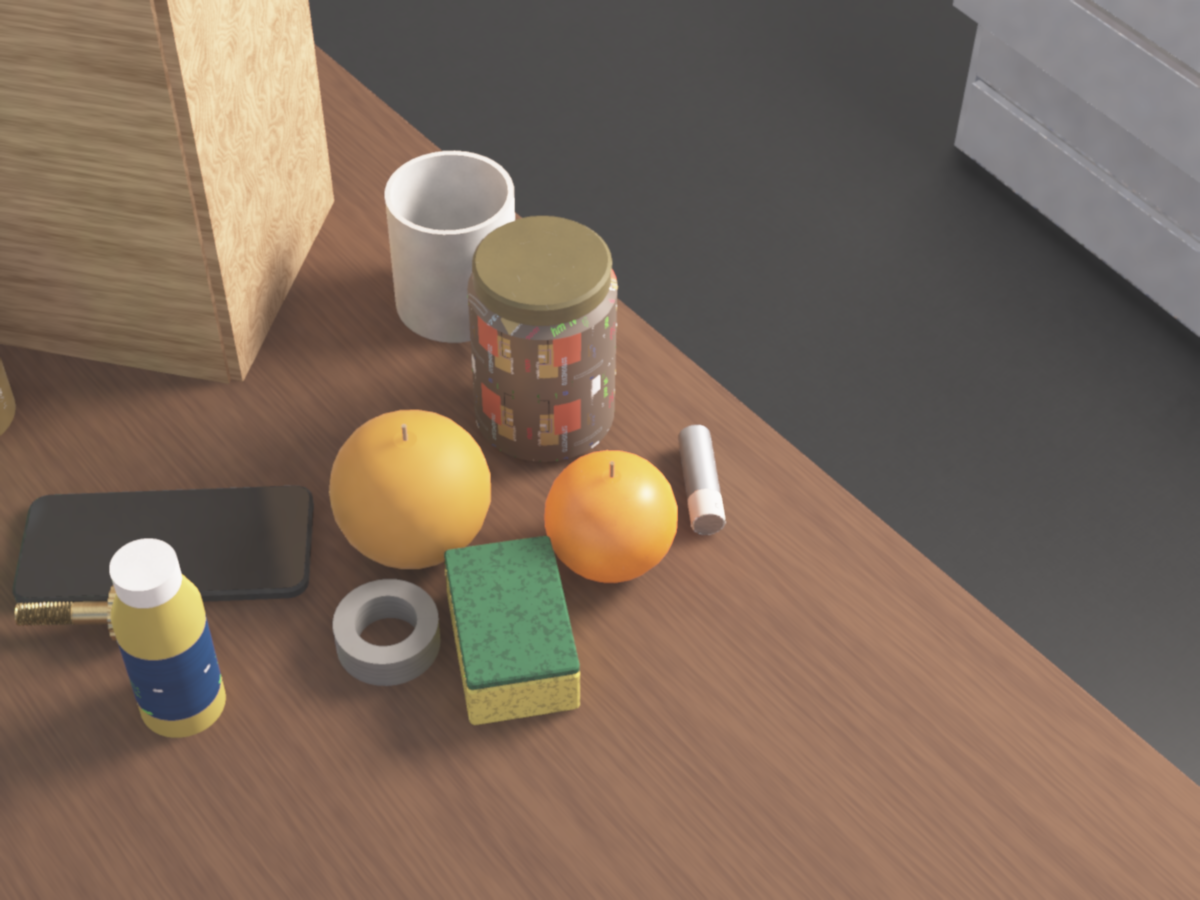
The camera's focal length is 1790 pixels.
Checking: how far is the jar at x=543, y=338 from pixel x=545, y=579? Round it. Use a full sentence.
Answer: Taking depth into account, the jar at x=543, y=338 and pixel x=545, y=579 are 13 cm apart.
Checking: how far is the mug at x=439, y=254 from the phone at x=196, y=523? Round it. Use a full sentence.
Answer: Taking depth into account, the mug at x=439, y=254 and the phone at x=196, y=523 are 20 cm apart.
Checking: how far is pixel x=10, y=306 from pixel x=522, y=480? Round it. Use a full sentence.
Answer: Taking depth into account, pixel x=10, y=306 and pixel x=522, y=480 are 32 cm apart.
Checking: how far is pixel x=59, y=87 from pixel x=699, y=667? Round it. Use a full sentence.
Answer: Taking depth into account, pixel x=59, y=87 and pixel x=699, y=667 are 44 cm apart.
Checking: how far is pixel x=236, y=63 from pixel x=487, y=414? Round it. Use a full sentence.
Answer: Taking depth into account, pixel x=236, y=63 and pixel x=487, y=414 are 23 cm apart.
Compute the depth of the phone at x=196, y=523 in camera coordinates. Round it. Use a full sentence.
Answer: The distance between the lens and the phone at x=196, y=523 is 96 cm.
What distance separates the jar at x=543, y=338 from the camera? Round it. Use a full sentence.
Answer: In this image, the depth of the jar at x=543, y=338 is roughly 93 cm.
